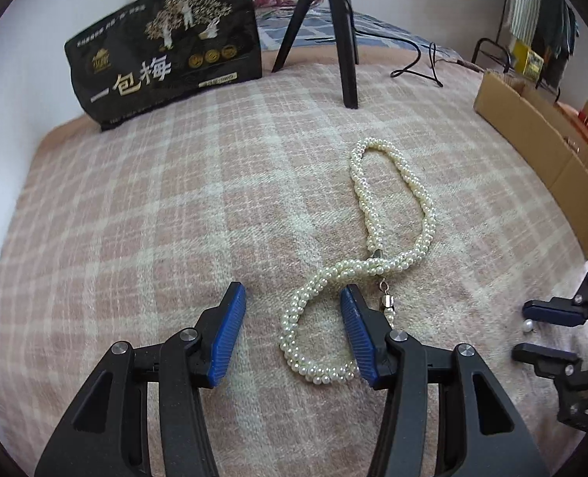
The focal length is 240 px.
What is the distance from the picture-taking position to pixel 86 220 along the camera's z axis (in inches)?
5.63

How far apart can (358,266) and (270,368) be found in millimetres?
65

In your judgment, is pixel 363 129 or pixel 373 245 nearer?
pixel 373 245

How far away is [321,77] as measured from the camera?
0.24 m

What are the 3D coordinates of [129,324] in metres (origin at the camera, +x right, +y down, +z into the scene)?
(-0.092, 0.050, 0.106)

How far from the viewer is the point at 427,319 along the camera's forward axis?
0.11 meters

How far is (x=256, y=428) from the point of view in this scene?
0.275 feet

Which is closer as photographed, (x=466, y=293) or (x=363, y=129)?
(x=466, y=293)

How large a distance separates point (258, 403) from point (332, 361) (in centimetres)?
4.0

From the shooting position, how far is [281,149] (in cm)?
17.0

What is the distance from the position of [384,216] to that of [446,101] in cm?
22.4

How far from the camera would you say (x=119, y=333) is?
10.3 centimetres

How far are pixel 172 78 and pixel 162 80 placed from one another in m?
0.01

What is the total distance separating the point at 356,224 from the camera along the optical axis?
0.14 m

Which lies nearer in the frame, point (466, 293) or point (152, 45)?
point (466, 293)

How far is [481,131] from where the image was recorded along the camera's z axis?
0.19 meters

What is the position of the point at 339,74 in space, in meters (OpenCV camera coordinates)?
(0.057, -0.203, 0.244)

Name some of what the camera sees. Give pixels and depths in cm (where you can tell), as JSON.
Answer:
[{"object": "metal clasp", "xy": [386, 301], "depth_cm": 11.2}, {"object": "pink plaid blanket", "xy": [134, 216], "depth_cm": 14.3}, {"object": "twisted pearl necklace", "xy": [399, 201]}, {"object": "earring", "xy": [528, 325]}]
